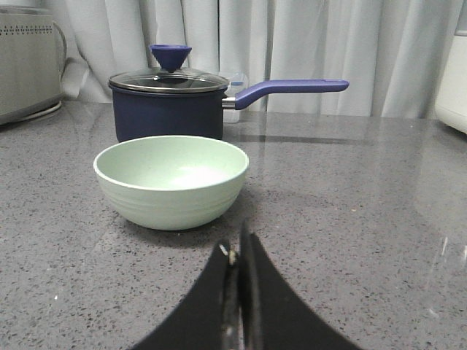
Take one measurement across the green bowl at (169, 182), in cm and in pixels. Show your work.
Real span ≈ 11.3 cm
Edges: (99, 183), (243, 183)
Apparent span = 243 - 99 = 144 px
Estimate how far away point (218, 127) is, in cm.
51.4
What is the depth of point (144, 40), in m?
0.73
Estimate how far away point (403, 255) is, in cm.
27.6
